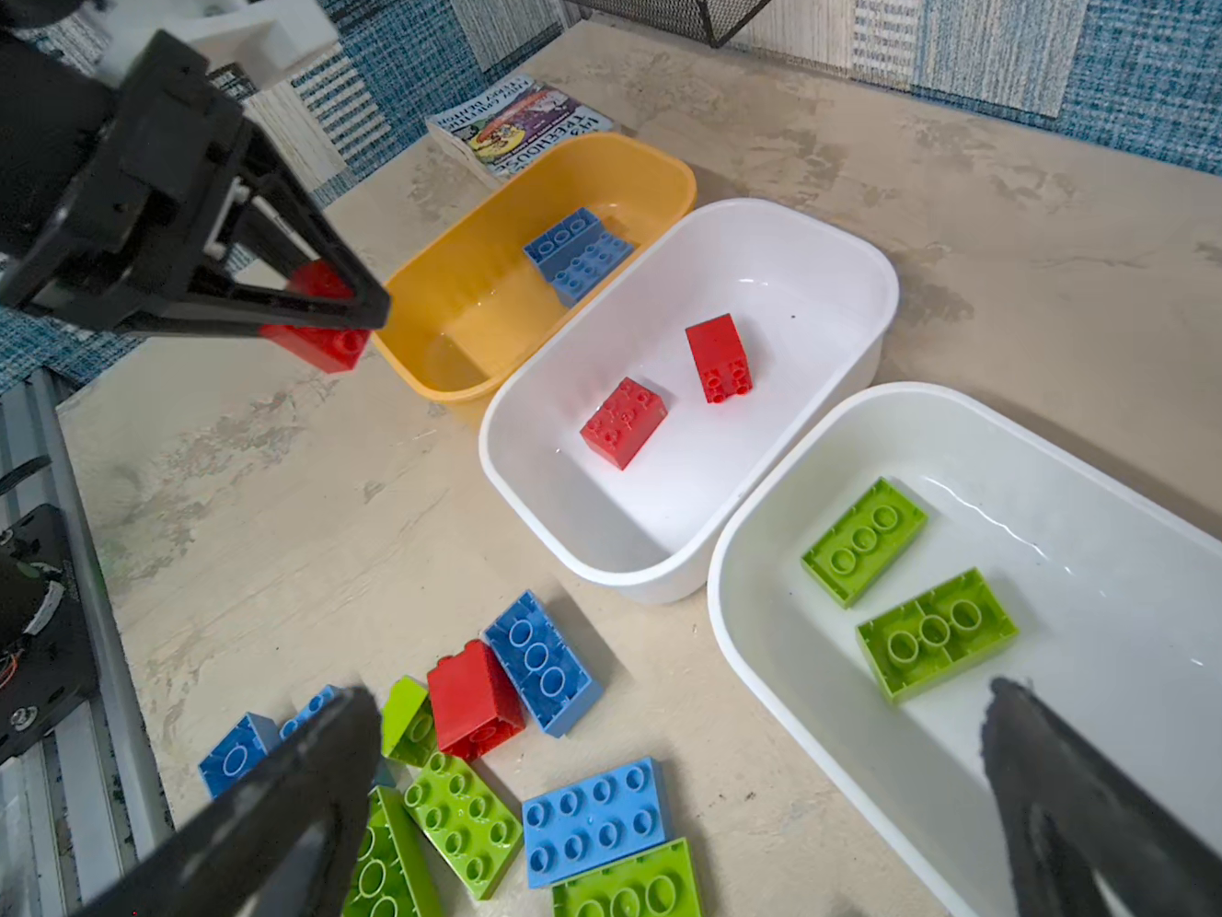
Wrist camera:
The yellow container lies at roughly 522 millimeters from the camera.
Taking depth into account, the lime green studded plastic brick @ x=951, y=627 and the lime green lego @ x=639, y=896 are 175 millimeters apart.
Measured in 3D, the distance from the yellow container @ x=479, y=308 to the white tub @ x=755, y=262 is 235 millimeters.
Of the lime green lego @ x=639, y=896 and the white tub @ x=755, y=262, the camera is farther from the white tub.
